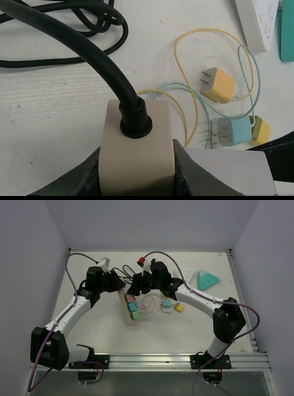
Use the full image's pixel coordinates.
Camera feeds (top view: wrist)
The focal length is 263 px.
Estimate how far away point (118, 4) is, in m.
0.336
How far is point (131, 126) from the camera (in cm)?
10.2
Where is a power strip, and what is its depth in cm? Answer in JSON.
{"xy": [136, 160], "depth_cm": 9.8}
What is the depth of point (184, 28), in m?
0.394
